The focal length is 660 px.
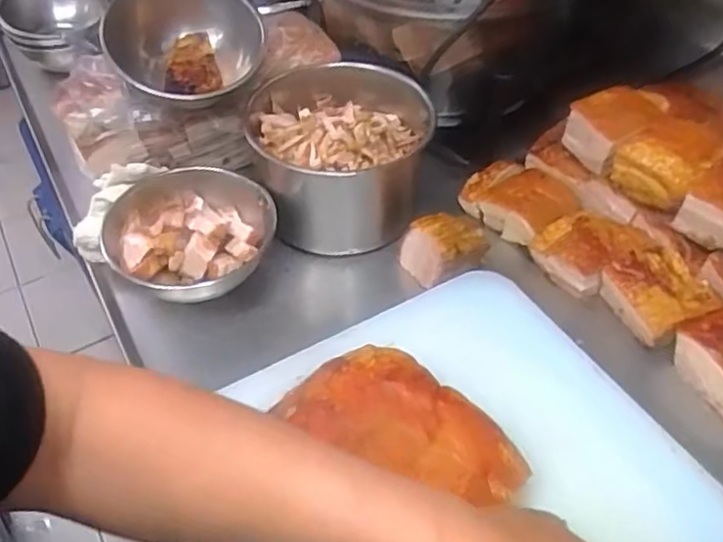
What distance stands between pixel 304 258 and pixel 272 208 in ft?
0.25

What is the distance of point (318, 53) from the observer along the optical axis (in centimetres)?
74.1

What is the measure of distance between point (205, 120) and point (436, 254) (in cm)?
28.8

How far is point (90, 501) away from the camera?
334 mm

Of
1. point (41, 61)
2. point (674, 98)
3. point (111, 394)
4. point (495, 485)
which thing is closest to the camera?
point (111, 394)

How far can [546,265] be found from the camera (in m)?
0.68

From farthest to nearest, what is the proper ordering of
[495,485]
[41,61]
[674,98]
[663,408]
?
[41,61], [674,98], [663,408], [495,485]

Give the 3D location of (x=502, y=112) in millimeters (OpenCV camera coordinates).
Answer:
(165, -188, 796)

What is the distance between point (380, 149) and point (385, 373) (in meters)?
0.28

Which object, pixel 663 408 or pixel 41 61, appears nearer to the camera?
pixel 663 408

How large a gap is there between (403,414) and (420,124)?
0.37 metres

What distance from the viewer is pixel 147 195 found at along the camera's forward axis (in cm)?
67.7

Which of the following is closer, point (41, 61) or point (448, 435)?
point (448, 435)

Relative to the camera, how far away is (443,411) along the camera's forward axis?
48.8 centimetres

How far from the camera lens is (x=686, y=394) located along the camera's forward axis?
62.8 cm

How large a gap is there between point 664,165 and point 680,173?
0.051ft

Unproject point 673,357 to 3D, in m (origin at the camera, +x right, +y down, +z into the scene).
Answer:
(0.278, 0.078, 0.623)

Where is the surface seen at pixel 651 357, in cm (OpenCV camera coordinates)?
(27.1, 8.2, 65.1)

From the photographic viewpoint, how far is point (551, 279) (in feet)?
2.25

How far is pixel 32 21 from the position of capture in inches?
38.18

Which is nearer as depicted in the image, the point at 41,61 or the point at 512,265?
the point at 512,265

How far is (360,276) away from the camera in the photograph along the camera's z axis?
27.25 inches

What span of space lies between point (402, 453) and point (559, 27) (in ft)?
1.79
